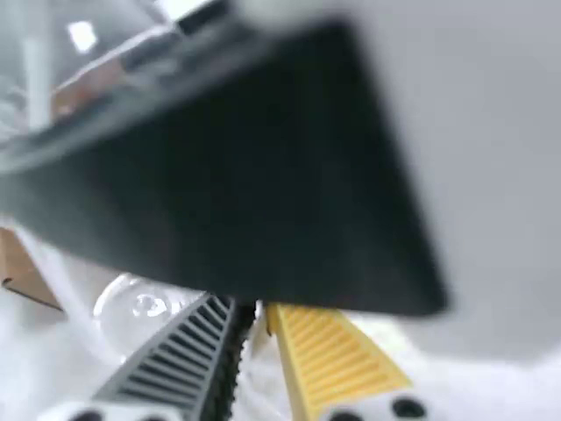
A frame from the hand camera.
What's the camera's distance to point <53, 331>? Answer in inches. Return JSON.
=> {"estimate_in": 9.3}
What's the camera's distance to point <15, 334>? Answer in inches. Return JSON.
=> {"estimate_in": 9.6}
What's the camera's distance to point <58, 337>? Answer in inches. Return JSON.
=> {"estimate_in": 9.2}
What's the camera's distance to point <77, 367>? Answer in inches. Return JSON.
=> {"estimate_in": 8.5}
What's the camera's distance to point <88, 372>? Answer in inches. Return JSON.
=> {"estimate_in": 8.4}
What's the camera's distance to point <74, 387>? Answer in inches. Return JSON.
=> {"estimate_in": 8.3}
